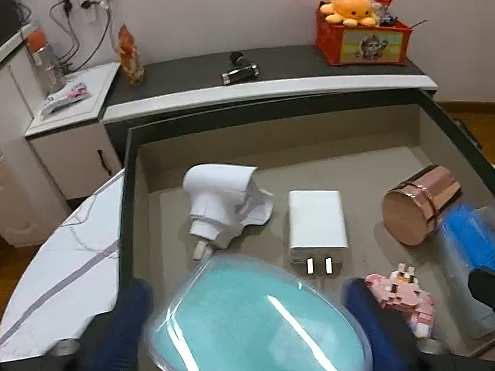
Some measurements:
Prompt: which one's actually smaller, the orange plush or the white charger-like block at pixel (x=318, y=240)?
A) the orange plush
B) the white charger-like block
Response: B)

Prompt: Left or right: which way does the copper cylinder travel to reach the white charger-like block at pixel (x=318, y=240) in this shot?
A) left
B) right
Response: A)

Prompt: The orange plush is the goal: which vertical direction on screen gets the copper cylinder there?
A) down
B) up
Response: B)

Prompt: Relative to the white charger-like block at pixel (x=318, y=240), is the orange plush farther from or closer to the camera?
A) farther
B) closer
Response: A)

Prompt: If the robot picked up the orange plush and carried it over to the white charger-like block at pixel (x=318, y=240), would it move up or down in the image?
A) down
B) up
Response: A)

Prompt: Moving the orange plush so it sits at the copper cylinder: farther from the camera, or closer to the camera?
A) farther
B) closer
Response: B)

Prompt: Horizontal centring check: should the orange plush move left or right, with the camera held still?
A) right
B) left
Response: B)

